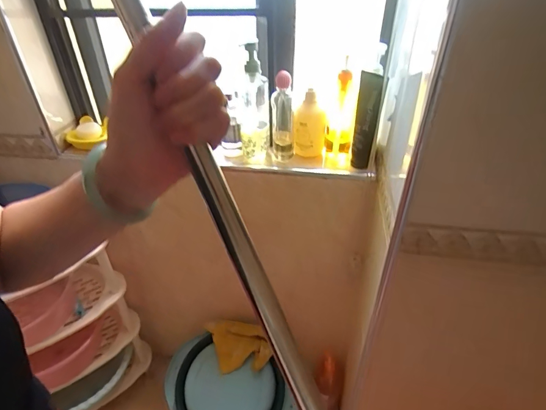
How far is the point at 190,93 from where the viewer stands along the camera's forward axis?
24.2 cm

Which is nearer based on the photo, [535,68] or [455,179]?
[535,68]

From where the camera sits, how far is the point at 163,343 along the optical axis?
123.7cm

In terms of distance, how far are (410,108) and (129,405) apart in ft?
4.319

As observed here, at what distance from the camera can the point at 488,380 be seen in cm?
68.8

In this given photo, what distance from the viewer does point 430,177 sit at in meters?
0.517

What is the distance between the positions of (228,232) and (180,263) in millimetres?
934

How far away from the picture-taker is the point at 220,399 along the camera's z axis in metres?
1.065

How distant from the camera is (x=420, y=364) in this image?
0.734 metres

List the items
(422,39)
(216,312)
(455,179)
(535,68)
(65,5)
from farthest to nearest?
1. (216,312)
2. (65,5)
3. (422,39)
4. (455,179)
5. (535,68)

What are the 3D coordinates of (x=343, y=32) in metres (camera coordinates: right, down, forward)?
(0.177, -0.435, 0.899)

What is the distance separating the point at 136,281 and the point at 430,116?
1.037 metres

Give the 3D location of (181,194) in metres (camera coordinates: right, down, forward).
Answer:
(-0.251, -0.030, 0.961)

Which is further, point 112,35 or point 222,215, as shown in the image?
point 112,35

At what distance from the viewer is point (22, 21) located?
81.7cm

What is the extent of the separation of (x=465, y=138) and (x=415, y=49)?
329 mm

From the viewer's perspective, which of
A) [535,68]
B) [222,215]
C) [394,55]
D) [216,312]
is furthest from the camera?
[216,312]

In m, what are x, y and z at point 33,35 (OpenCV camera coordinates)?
(-0.576, -0.406, 0.842)

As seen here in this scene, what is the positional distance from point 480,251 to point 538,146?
0.680 feet

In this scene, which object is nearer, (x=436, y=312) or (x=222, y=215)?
(x=222, y=215)

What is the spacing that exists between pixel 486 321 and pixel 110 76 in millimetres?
1077

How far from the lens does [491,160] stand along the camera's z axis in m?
0.477

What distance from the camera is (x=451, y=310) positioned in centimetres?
67.3
